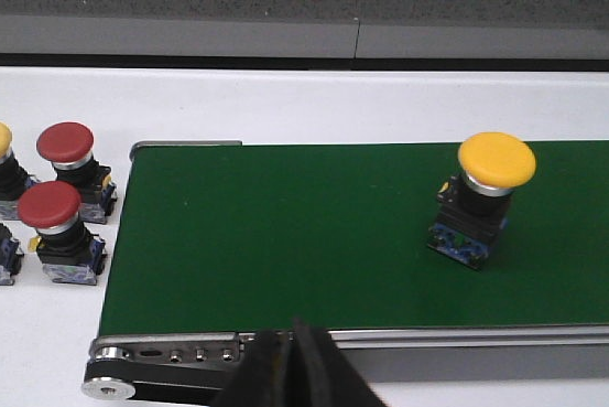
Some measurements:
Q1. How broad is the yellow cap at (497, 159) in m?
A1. About 0.038 meters.

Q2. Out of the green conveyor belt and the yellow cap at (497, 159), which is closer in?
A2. The yellow cap.

